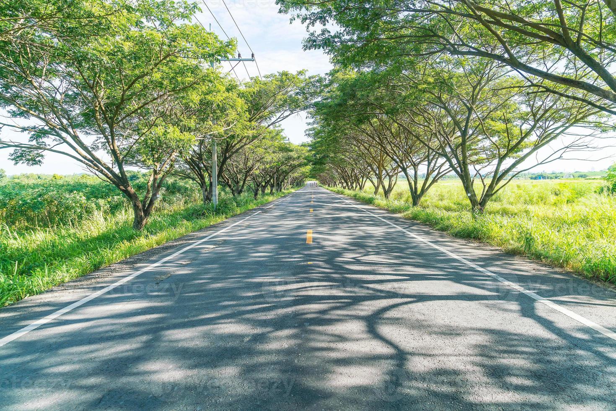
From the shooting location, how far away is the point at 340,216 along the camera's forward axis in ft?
46.9

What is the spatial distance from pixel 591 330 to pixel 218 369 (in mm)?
3704

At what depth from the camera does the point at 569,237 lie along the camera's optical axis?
639 centimetres

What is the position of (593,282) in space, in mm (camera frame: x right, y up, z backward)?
(4411, -1196, -4465)

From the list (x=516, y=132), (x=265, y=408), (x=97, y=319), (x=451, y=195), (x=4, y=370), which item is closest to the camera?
(x=265, y=408)

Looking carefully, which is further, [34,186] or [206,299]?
[34,186]

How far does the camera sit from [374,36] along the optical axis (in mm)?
7297

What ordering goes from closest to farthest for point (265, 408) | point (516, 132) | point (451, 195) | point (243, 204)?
point (265, 408) < point (516, 132) < point (243, 204) < point (451, 195)

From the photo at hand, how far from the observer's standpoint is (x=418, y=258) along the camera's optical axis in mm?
5922

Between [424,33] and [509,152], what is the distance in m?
6.58

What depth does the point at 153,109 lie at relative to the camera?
10094 millimetres

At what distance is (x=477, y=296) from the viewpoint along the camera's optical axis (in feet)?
12.9

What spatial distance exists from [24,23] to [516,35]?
11176mm

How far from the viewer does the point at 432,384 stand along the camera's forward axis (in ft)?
7.18

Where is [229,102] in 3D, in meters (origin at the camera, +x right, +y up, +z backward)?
(-3.05, 4.00, -11.22)

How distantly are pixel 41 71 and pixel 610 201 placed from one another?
19.9 metres

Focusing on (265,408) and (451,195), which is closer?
(265,408)

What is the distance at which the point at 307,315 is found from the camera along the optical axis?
133 inches

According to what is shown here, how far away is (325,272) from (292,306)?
1478mm

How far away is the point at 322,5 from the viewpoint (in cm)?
682

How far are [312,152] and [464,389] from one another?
34471 mm

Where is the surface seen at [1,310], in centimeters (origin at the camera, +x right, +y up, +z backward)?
(-392, -134, -369)

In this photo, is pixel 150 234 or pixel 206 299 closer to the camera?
pixel 206 299
